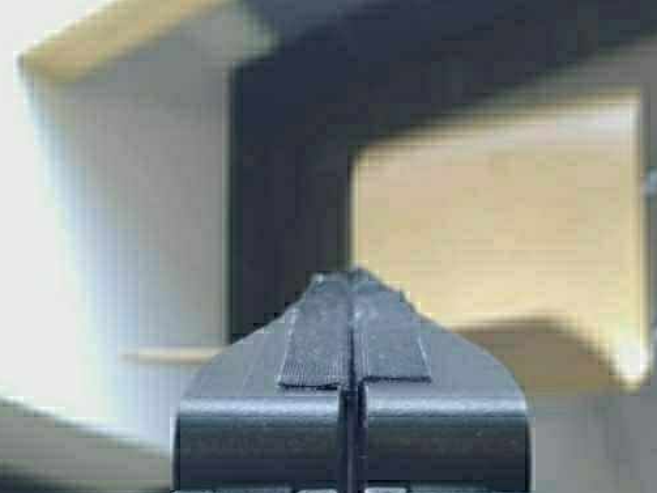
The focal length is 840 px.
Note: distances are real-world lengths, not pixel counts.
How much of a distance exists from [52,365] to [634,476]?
2.616 feet

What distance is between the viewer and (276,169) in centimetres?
159.5

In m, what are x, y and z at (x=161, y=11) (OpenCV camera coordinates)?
(-0.222, -0.314, 1.138)

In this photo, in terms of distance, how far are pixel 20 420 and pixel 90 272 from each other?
0.757 feet

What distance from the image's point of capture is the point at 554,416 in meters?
1.239

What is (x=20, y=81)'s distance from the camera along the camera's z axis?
1183mm

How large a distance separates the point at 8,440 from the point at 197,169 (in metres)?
0.559

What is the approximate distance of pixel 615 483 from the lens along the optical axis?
1.150 metres

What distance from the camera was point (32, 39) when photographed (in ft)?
3.872

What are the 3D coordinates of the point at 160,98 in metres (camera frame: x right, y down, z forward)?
(-0.287, -0.253, 1.459)

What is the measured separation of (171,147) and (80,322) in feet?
1.302

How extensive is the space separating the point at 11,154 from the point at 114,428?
1.284ft

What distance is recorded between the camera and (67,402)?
1115mm

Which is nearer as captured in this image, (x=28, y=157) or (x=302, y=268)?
(x=28, y=157)

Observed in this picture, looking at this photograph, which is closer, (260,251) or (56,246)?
(56,246)

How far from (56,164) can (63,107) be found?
0.099 m

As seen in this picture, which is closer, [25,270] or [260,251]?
[25,270]

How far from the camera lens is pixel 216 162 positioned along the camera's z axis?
1548 millimetres

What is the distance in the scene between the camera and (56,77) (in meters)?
1.252

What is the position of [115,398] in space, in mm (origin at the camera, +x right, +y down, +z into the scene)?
(-295, 211, 1188)

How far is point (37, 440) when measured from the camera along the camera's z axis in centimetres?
115.7
